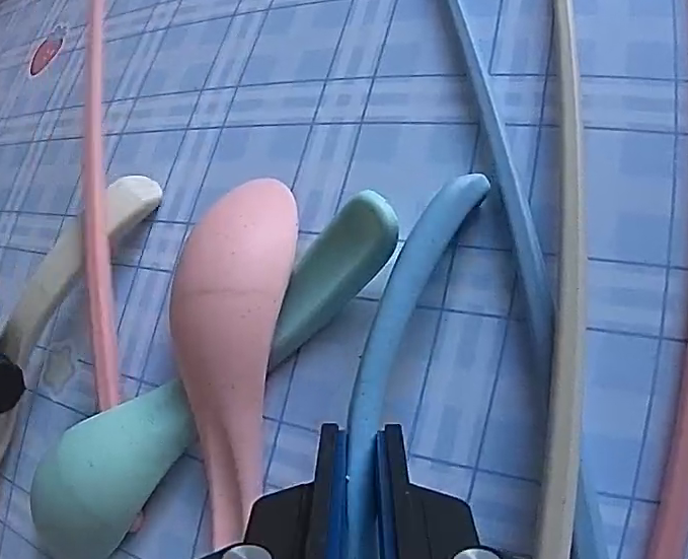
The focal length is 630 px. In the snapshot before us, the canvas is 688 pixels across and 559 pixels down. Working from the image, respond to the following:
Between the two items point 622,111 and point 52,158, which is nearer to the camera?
point 622,111

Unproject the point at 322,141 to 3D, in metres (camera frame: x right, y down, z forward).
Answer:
(-0.006, -0.040, 0.178)

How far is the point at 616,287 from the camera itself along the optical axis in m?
0.128

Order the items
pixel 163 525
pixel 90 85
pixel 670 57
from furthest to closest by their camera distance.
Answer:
pixel 90 85, pixel 163 525, pixel 670 57

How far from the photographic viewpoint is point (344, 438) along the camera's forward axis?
4.68 inches

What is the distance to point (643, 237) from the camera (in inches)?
5.06

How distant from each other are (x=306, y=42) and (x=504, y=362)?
124mm

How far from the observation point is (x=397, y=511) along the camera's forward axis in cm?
9.3

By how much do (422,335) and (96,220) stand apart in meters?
0.111

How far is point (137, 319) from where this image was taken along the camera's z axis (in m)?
0.187

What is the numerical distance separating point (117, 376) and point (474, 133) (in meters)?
0.120

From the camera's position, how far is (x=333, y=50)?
0.189 meters

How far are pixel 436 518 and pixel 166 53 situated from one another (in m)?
0.204

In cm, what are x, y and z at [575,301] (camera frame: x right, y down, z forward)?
(4.8, 0.5, 12.4)

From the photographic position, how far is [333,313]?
15.3 centimetres

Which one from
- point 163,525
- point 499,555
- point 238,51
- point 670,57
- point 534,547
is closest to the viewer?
point 499,555

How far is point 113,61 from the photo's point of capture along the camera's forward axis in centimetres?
24.5

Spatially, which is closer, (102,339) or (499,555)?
(499,555)

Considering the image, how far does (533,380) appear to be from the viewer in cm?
13.0

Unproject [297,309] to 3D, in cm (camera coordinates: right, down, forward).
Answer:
(-1.1, 0.7, 15.2)

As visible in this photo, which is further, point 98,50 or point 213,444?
point 98,50

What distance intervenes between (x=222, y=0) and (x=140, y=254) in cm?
10.7
